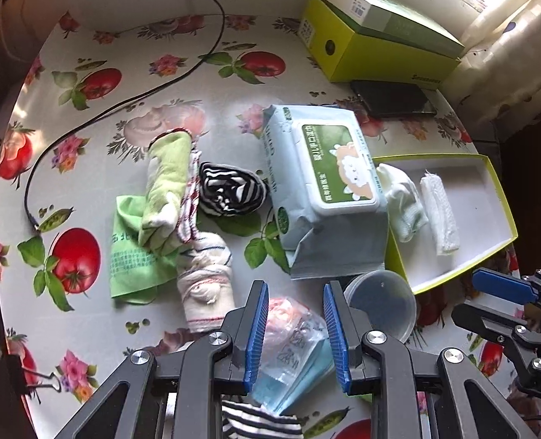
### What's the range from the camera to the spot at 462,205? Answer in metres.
0.309 m

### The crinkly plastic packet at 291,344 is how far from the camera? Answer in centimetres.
17.7 cm

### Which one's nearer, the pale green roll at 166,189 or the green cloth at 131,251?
the pale green roll

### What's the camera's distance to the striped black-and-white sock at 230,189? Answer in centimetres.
24.1 cm

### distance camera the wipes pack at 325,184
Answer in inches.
8.0 in

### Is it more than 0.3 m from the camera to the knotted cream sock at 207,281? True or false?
false

